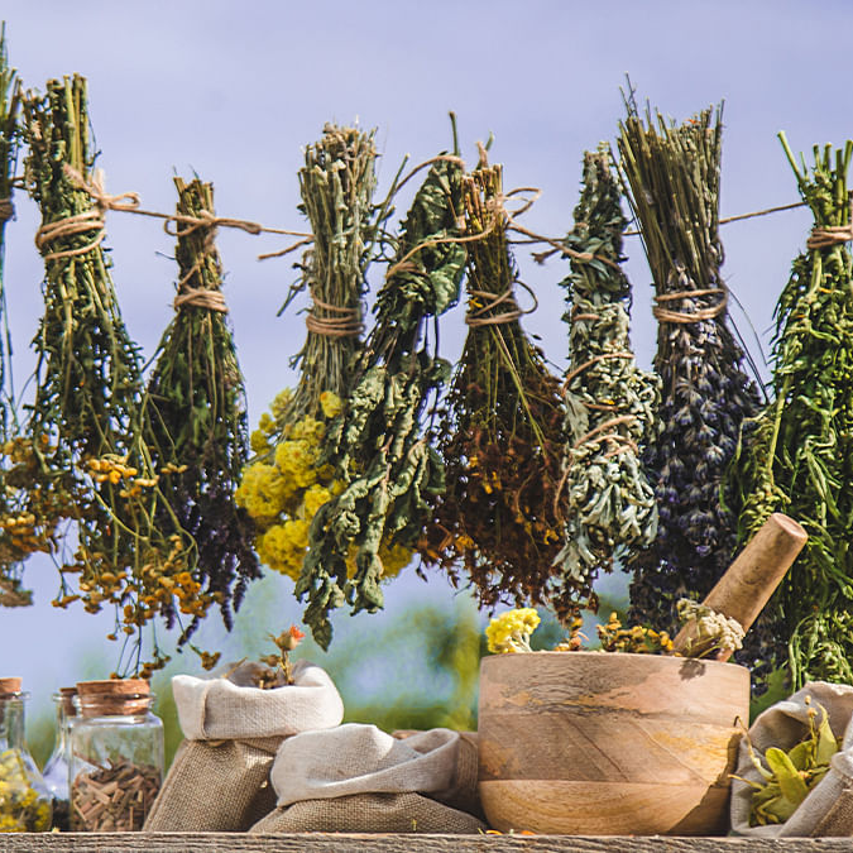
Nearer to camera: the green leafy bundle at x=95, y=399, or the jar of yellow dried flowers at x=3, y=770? jar of yellow dried flowers
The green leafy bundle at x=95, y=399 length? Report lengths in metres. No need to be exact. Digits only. 0.4
